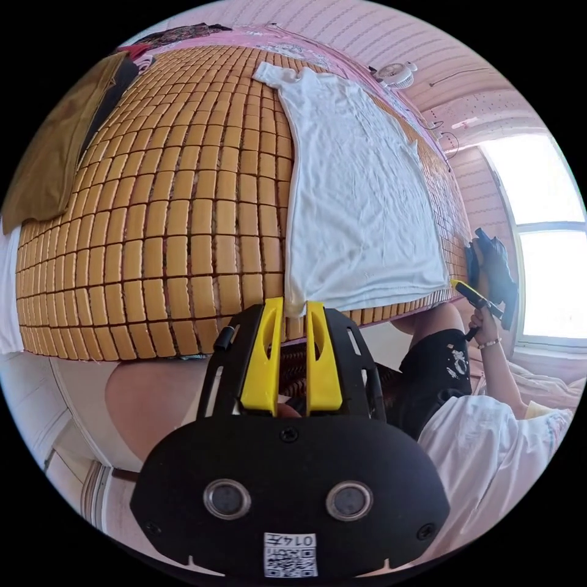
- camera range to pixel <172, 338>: 142 mm.
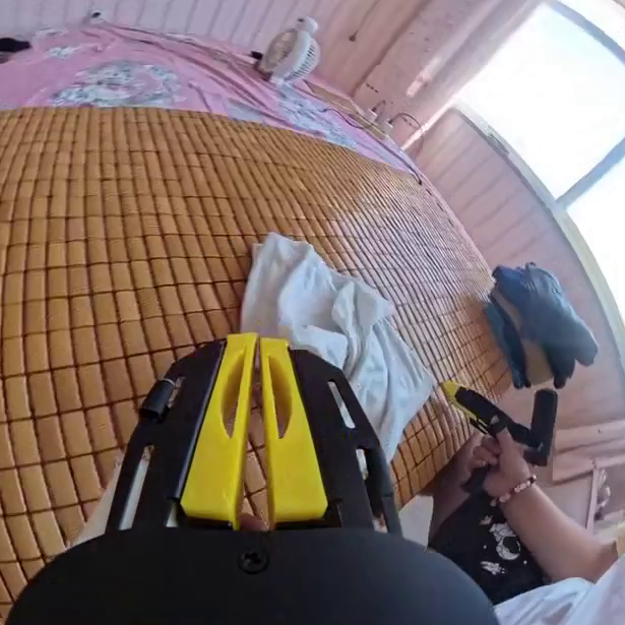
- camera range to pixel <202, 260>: 345 mm.
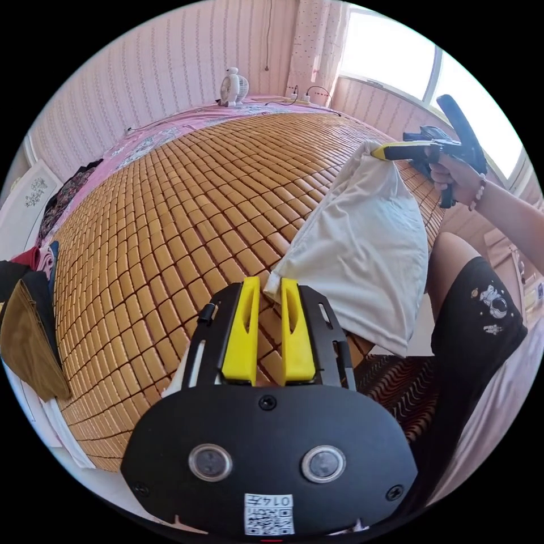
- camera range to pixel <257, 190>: 259 mm.
